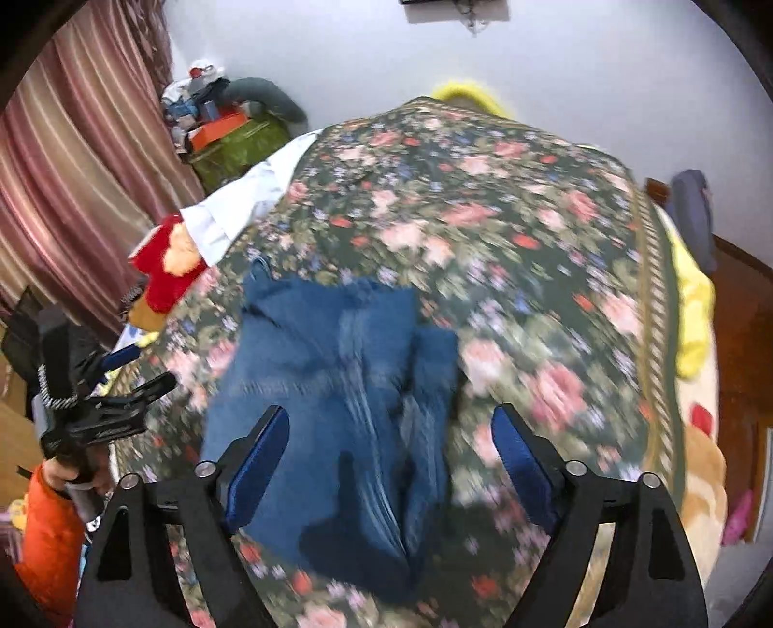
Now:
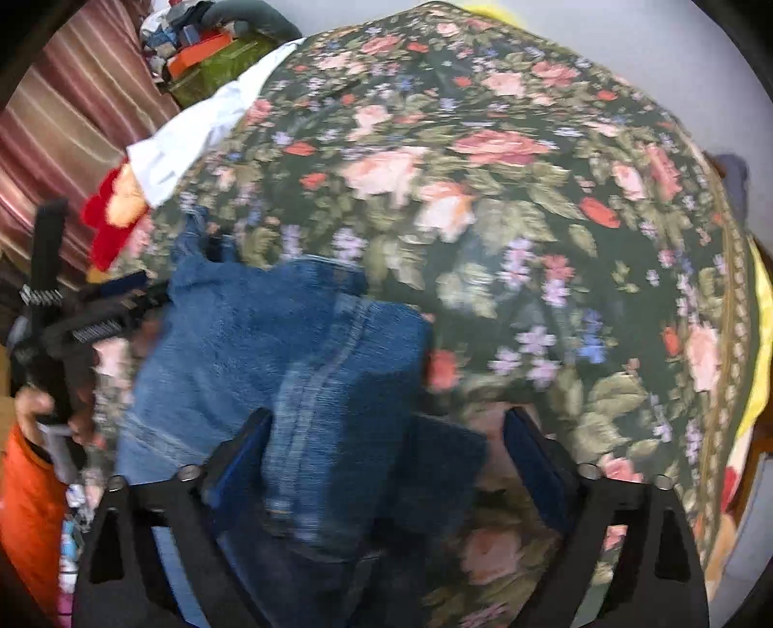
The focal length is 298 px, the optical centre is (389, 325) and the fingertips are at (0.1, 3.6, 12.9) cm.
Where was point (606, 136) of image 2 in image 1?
[536, 194]
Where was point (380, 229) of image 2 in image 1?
[405, 266]
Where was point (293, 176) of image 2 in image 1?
[342, 239]
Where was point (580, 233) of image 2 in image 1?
[512, 254]
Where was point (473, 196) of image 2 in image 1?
[453, 244]
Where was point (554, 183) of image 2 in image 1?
[497, 230]
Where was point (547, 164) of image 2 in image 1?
[494, 220]
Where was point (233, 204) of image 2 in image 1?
[292, 259]
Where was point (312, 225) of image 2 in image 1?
[361, 269]
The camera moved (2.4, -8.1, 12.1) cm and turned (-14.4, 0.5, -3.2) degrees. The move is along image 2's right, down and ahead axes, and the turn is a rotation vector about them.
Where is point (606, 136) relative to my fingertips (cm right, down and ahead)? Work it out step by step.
Match in image 1: (536, 194)
Lens distortion: too large to triangulate
Estimated depth ≈ 15.6 cm
Right of the camera ≈ 17.8 cm
Down from the camera ≈ -15.4 cm
Offset = (right, down, depth) - fingertips = (17.8, -15.4, 15.6) - (0.1, 3.6, 12.9) = (17.7, -19.0, 2.7) cm
Between the fingers? no
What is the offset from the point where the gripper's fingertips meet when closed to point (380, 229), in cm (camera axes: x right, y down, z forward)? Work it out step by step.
Match in image 1: (405, 266)
Lens distortion: too large to triangulate
Estimated depth ≈ 15.9 cm
Right of the camera ≈ -0.5 cm
Down from the camera ≈ -5.3 cm
Offset = (right, down, depth) - fingertips = (-0.5, -5.3, 15.9) - (0.1, 3.6, 12.9) = (-0.6, -8.9, 3.0) cm
Between the fingers? no
